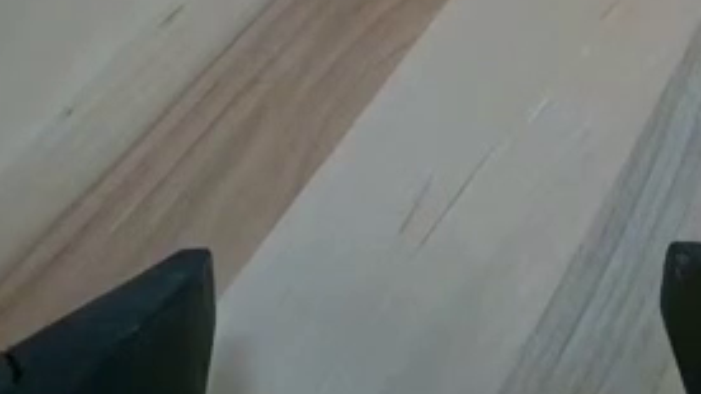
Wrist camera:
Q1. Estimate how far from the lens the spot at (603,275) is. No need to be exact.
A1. It's about 13 centimetres away.

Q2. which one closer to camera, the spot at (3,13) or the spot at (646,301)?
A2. Looks like the spot at (646,301).

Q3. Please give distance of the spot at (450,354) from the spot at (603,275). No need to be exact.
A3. ~3 centimetres

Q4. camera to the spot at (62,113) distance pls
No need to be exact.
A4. Estimated at 14 centimetres.

